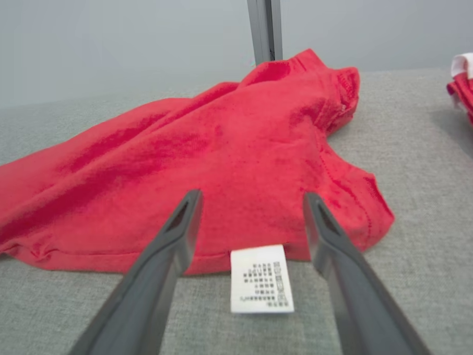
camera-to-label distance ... 114 mm.
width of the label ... 26 mm.
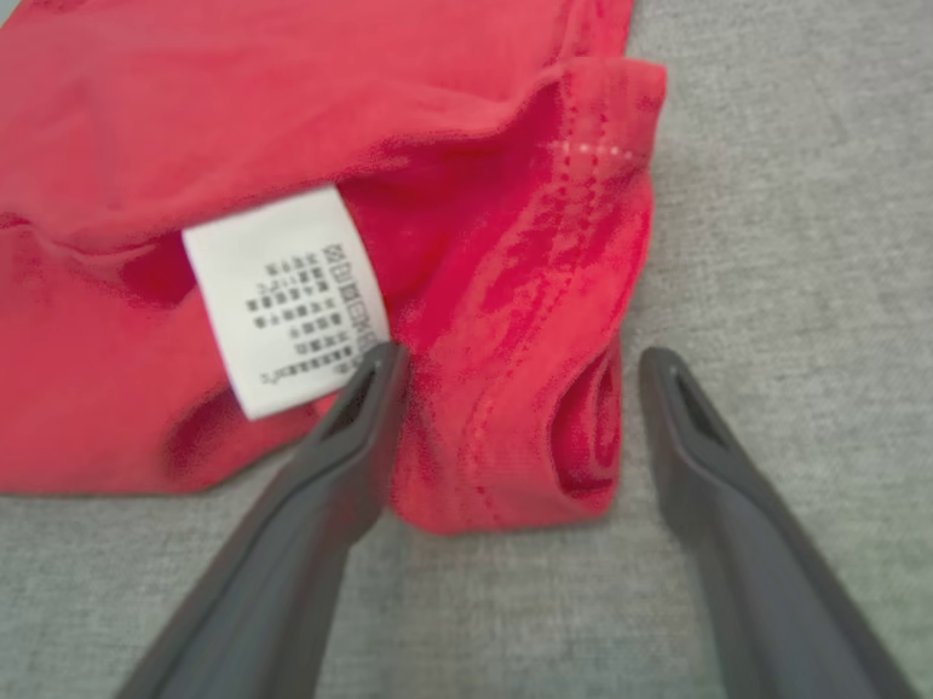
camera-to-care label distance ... 94 mm.
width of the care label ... 27 mm.
